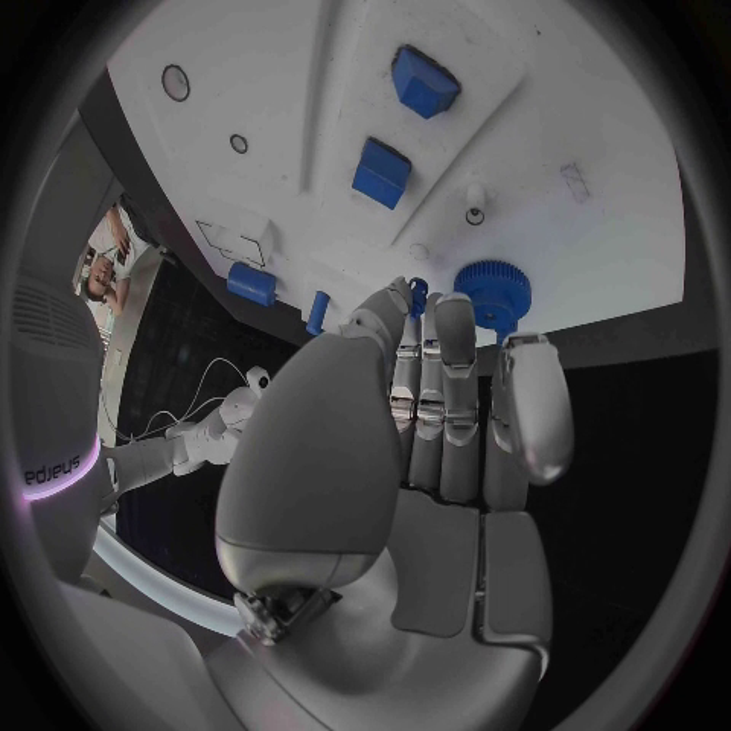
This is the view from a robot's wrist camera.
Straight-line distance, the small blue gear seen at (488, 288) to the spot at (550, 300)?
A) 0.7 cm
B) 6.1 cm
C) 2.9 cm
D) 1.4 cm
B
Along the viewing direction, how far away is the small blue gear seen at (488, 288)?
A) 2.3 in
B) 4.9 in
B
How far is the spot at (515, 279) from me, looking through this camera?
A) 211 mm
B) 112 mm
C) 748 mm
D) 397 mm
B
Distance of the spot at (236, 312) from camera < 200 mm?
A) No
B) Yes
A
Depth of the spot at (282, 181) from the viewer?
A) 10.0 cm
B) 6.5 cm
A
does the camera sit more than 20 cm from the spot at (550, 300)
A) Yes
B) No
B
